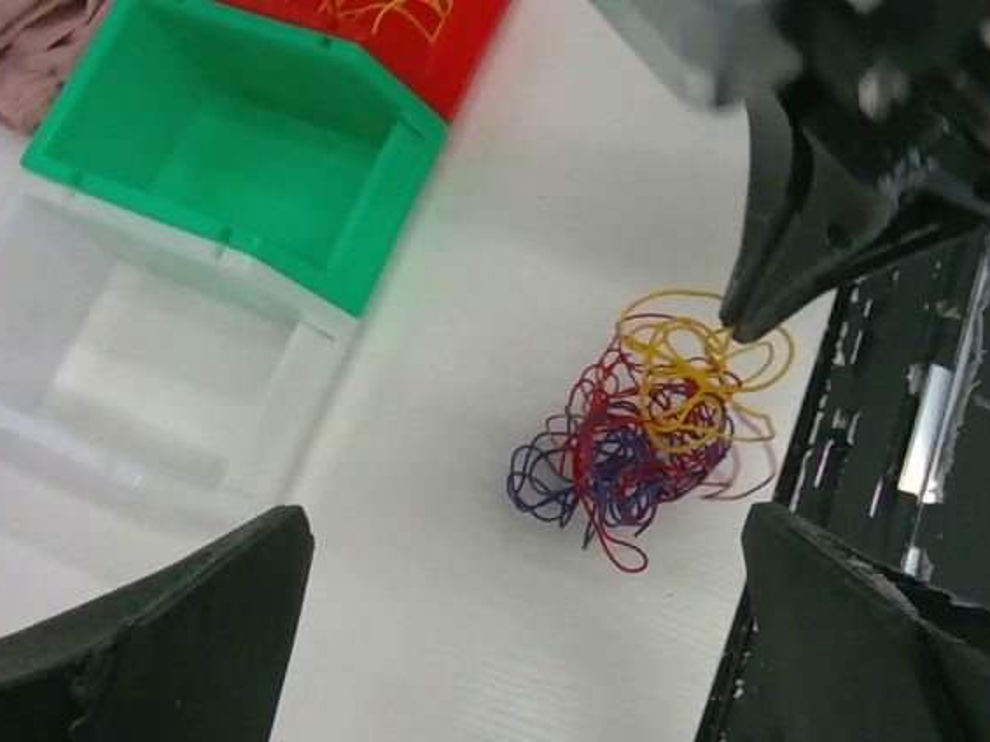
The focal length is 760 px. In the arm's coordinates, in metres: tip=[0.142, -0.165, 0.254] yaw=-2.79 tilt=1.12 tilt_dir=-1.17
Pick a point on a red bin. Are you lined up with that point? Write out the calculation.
Red bin: pixel (443, 56)
Where the gripper would land if lowered straight down: (587, 567)
Gap right in the image ≈ -0.068 m
Gap up in the image ≈ 0.273 m
Image right, in the arm's axes = (cos(yaw), sin(yaw)) = (cos(-2.79), sin(-2.79)) = (-0.939, -0.344)
Image up, in the arm's axes = (-sin(yaw), cos(yaw)) = (0.344, -0.939)
Move = gap right × image right + gap up × image up = -0.068 × (-0.939, -0.344) + 0.273 × (0.344, -0.939) = (0.158, -0.233) m
Target = tip + move = (0.142, -0.165) + (0.158, -0.233) = (0.300, -0.398) m
Length of the move = √(0.158² + (-0.233)²) = 0.282 m
Lined up (within 0.02 m)? 0.282 ≥ 0.02, so no
